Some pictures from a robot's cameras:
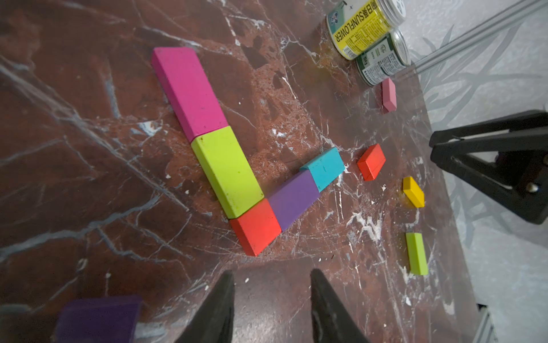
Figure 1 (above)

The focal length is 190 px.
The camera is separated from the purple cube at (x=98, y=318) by 8.6 cm.
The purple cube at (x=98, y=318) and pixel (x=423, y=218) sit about 50.1 cm from each other.
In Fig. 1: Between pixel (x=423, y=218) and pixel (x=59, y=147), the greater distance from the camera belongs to pixel (x=423, y=218).
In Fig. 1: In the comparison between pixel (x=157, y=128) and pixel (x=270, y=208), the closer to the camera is pixel (x=157, y=128).
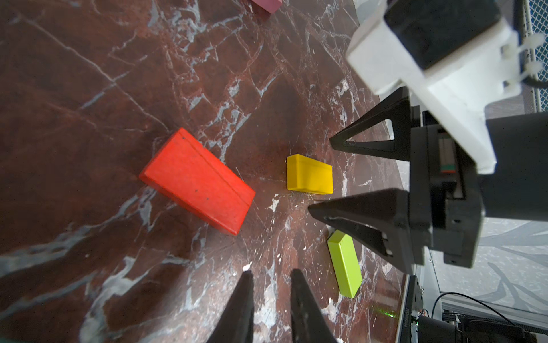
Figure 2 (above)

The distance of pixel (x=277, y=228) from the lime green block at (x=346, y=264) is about 9.7 cm.
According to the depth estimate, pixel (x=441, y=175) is 10.3 cm from the camera.
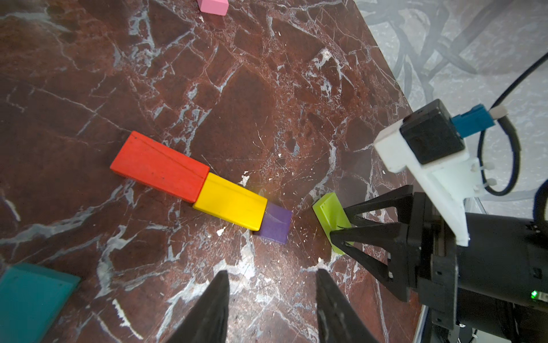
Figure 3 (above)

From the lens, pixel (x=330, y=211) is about 22.0 cm away.
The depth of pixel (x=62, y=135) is 13.1 cm.
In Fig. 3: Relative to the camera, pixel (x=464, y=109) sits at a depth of 43.5 cm.
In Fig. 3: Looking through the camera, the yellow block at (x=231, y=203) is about 16.5 cm away.
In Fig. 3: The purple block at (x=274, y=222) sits 18.1 cm from the camera.
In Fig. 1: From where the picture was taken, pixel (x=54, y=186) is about 9.7 cm away.
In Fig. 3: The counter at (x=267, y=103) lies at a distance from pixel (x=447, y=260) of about 20.3 cm.
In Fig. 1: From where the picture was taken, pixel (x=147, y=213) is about 11.8 cm away.
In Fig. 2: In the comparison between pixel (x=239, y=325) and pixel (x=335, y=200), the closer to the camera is pixel (x=239, y=325).
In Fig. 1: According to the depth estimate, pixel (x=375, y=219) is 28.0 cm from the camera.
